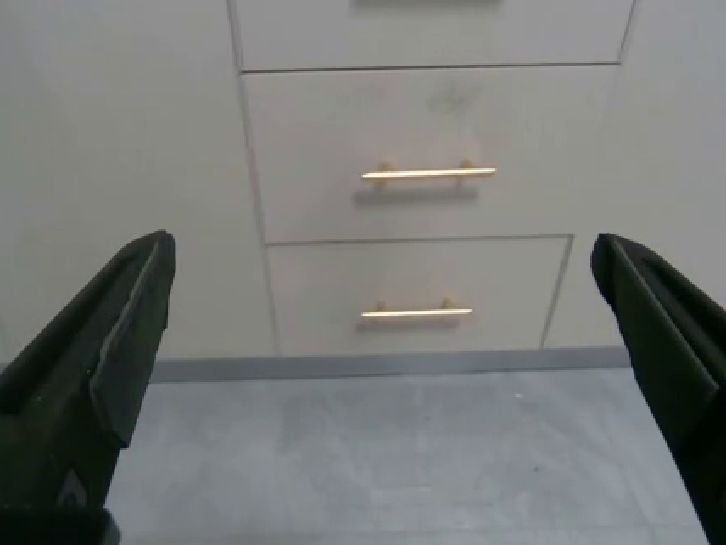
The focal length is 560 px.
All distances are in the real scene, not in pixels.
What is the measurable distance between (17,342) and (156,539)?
386 mm

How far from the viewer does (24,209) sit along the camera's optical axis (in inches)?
27.06

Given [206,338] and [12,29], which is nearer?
[12,29]

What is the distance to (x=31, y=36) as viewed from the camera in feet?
1.799

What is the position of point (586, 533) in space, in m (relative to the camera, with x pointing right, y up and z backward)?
(0.283, -0.332, -0.718)

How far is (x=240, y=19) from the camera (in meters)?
0.547

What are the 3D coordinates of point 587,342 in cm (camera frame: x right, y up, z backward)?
(36.4, -11.3, -91.3)

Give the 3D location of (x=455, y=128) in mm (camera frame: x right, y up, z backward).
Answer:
(105, 166, -637)

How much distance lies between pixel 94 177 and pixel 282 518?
19.51 inches

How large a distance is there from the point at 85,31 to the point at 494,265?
0.565m

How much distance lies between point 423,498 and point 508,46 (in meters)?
0.569

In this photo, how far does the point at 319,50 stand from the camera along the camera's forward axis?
0.571 m

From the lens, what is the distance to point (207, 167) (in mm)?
658

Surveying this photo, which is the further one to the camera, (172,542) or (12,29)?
(172,542)

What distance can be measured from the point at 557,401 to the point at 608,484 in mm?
136

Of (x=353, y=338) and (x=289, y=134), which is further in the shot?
(x=353, y=338)

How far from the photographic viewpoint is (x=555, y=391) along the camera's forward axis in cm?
87.2

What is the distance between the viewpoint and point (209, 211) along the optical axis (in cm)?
69.9

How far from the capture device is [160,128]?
2.041ft

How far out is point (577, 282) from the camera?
0.803 meters

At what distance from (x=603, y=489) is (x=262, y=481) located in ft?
1.517
